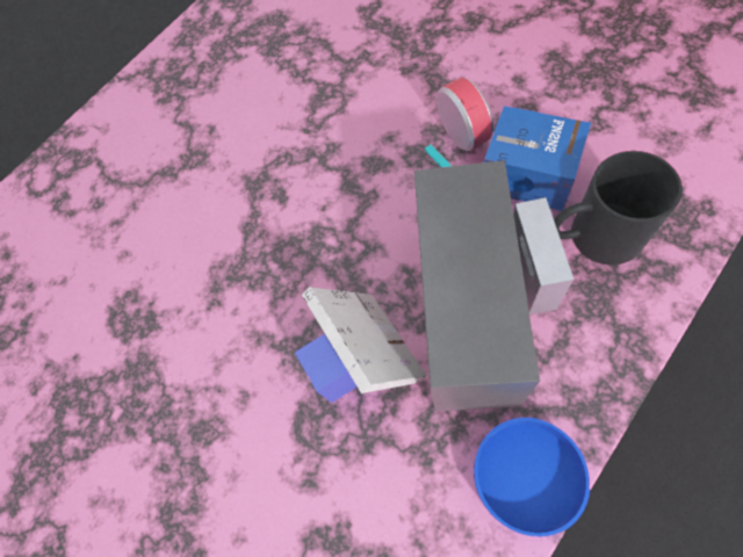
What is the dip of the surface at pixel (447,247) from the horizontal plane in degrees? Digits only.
0
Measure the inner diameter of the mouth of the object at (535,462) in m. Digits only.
0.099
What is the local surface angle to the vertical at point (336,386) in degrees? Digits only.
1
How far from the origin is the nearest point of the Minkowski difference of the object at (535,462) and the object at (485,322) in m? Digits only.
0.015
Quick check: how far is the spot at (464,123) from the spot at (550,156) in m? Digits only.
0.108
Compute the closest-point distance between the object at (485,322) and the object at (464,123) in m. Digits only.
0.095
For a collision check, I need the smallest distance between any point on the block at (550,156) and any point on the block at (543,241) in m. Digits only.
0.044
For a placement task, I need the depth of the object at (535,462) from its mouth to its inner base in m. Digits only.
0.027
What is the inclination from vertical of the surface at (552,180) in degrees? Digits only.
1
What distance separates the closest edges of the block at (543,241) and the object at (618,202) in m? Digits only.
0.006
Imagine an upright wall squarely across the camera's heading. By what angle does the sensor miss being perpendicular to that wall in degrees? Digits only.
24
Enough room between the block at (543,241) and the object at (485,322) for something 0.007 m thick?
yes
